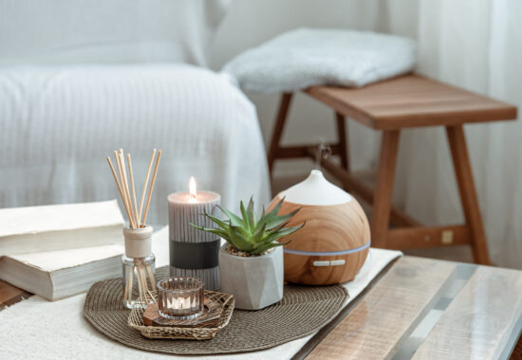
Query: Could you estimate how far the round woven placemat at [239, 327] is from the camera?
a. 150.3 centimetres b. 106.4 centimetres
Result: a
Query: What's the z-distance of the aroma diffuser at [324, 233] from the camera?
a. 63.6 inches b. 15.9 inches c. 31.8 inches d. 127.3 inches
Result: a
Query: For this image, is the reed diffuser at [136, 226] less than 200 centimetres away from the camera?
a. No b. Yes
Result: b
